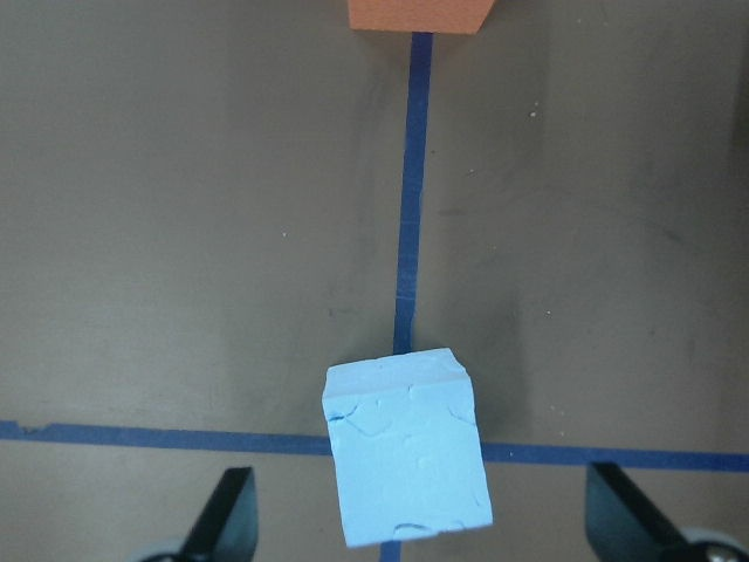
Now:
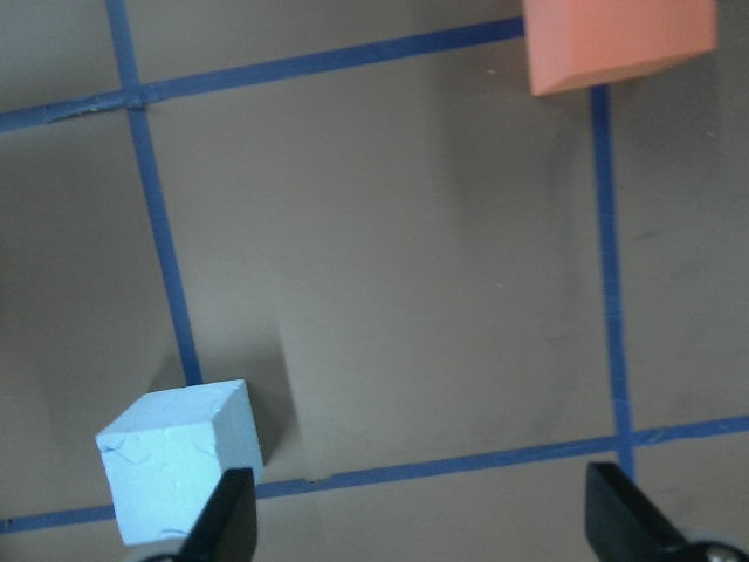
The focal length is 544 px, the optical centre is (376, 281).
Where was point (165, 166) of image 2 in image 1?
out of view
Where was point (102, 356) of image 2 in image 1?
out of view
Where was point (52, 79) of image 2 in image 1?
out of view
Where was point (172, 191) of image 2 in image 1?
out of view
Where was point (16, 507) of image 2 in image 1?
out of view
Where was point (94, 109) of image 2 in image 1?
out of view
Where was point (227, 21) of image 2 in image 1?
out of view
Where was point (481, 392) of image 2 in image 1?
hidden
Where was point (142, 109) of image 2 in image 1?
out of view
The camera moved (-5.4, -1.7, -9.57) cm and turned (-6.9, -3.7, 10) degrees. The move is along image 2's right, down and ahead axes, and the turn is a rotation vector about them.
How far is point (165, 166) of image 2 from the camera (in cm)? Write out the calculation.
Match in image 1: out of view, so can't triangulate
Estimated depth ≈ 34.2 cm
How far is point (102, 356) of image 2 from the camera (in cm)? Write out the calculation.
Match in image 1: out of view, so can't triangulate
Estimated depth ≈ 36.9 cm
